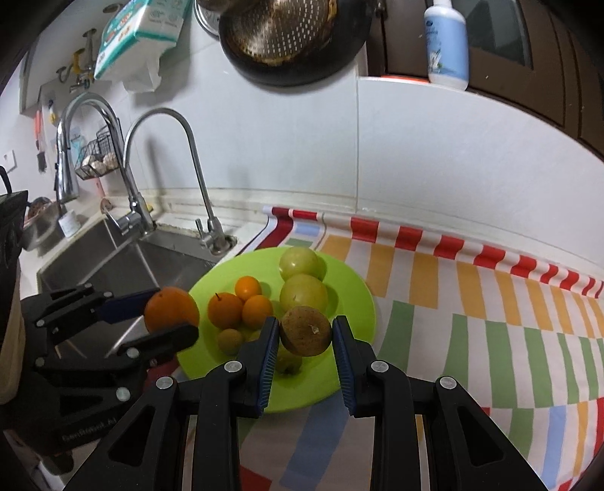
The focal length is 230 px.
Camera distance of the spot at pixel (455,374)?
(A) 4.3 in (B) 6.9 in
B
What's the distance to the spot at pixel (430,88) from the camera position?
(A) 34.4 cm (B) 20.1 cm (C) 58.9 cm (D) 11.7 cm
B
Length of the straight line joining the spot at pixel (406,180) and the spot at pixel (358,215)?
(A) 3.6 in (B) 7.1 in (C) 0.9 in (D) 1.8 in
A
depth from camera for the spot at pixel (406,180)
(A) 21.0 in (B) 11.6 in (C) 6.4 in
B
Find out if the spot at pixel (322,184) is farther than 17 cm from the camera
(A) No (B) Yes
B
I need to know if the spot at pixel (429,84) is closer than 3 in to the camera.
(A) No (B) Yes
A
